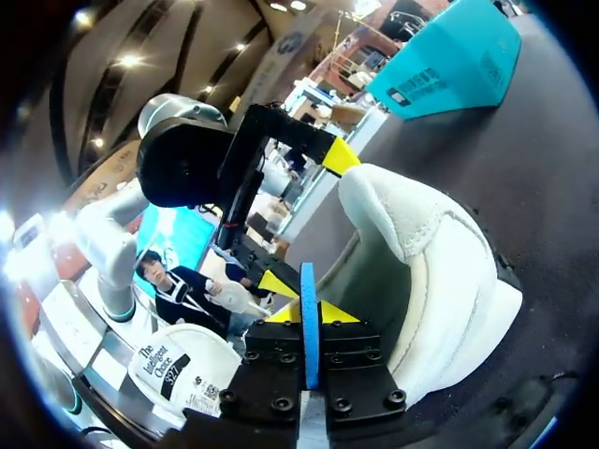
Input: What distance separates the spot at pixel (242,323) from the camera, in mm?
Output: 1229 mm
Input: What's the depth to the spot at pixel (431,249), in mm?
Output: 61 mm
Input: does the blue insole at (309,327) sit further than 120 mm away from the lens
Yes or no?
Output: no
